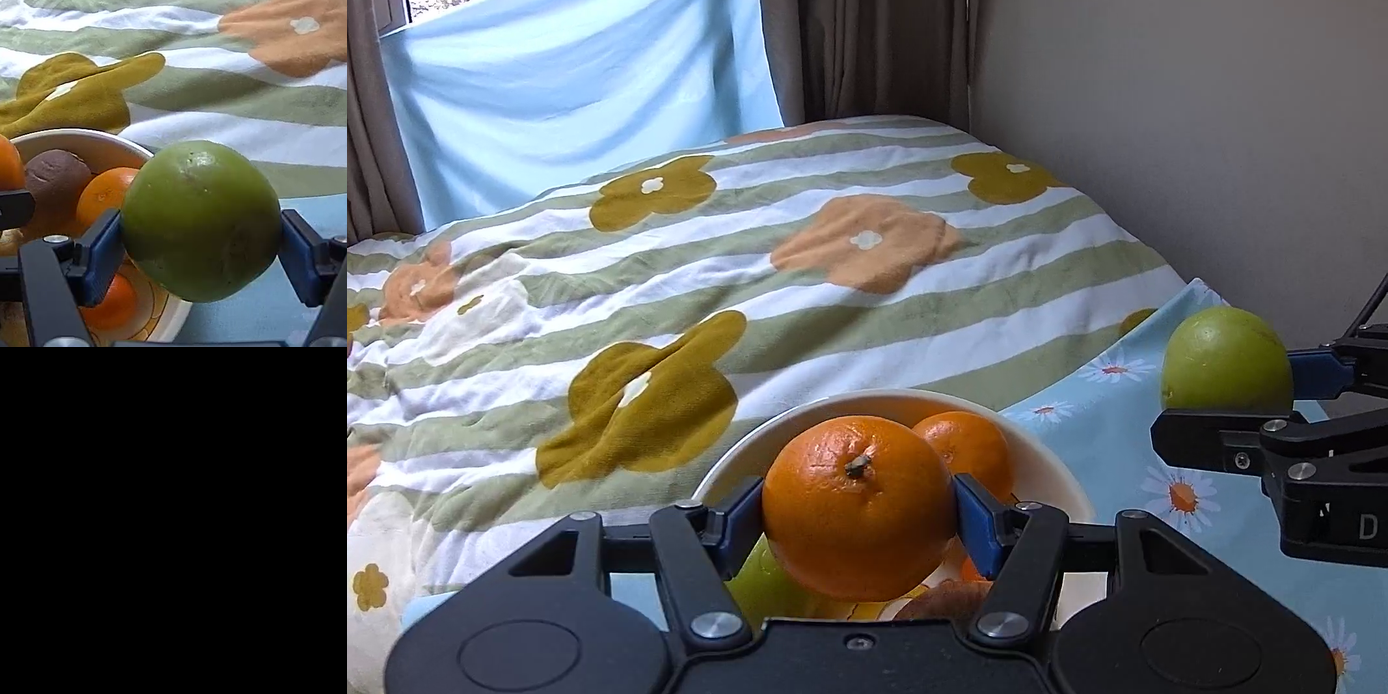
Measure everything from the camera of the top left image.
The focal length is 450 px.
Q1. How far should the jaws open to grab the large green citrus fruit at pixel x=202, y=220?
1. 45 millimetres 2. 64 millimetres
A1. 1

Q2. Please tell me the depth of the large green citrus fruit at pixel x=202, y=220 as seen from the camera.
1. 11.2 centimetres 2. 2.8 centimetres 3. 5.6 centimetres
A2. 1

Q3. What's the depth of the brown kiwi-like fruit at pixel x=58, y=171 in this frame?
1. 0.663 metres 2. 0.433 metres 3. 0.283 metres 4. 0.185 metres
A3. 3

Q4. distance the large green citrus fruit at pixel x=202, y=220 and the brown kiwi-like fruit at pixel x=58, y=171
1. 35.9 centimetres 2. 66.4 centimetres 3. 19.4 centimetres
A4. 3

